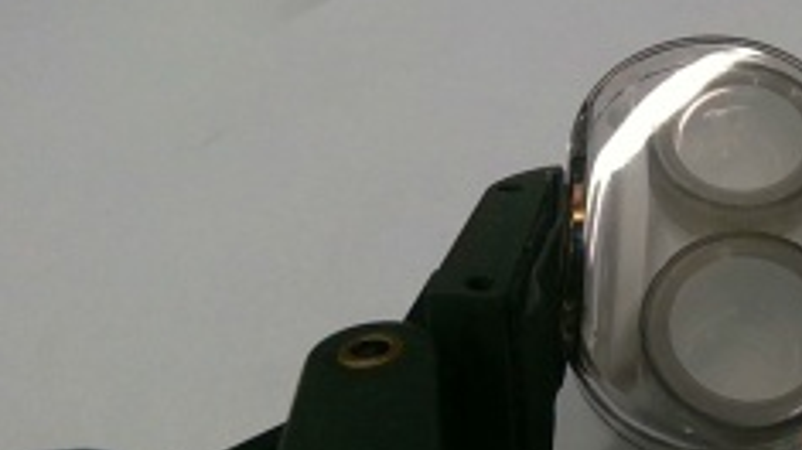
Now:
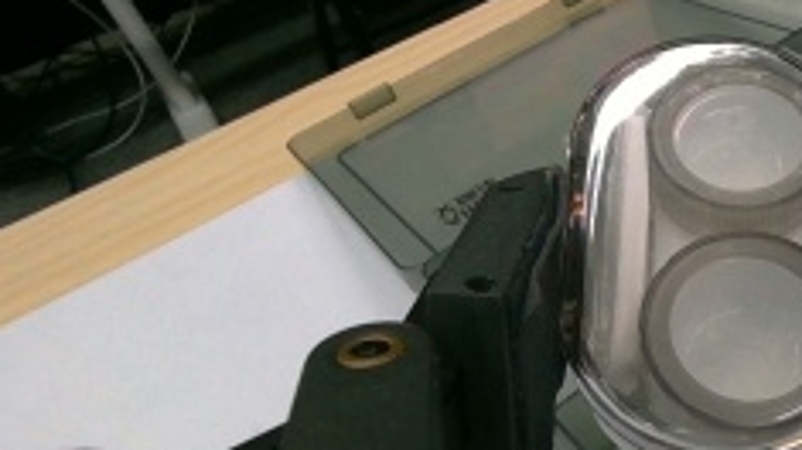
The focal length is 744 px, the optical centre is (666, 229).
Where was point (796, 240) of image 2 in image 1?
moved
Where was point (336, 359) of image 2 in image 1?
on the gripper
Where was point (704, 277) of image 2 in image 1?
moved
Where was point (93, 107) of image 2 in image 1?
out of view
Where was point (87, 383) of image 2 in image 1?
out of view
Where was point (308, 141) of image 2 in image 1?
out of view
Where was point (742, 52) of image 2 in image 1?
moved
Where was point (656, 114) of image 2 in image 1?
moved
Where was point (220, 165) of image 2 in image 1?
out of view
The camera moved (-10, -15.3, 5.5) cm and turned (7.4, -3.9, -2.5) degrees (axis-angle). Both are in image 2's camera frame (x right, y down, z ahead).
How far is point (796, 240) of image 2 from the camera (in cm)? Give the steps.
In image 1: it moved, so can't triangulate
Depth by eye ≈ 9.2 cm
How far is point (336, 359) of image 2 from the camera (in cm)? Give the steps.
In image 1: it moves with the camera, so can't triangulate
Depth by eye ≈ 6.9 cm
